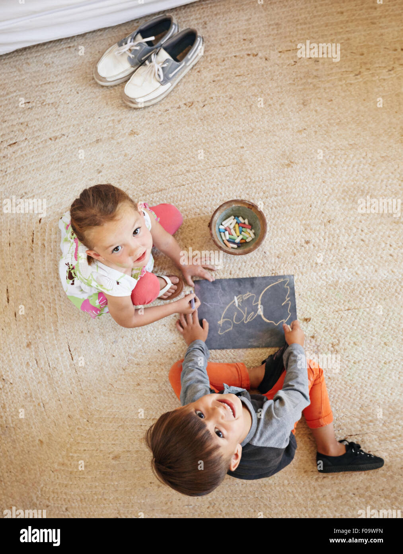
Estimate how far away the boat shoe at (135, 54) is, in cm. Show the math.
Edge pixels: (98, 83), (169, 14)
True size across the line of sight ~ 30.2 cm
Size in the image = sqrt((169 - 98)**2 + (83 - 14)**2) = 99 px
Focal length ~ 390 px
Distance from the camera = focal length * true size / size in the image = 390 * 30.2 / 99 = 119.0 cm
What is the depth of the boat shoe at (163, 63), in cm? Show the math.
Edge pixels: (197, 31), (128, 105)
True size across the line of sight ~ 30.1 cm
Size in the image = sqrt((197 - 128)**2 + (105 - 31)**2) = 101 px
Distance from the camera = focal length * true size / size in the image = 390 * 30.1 / 101 = 116.2 cm
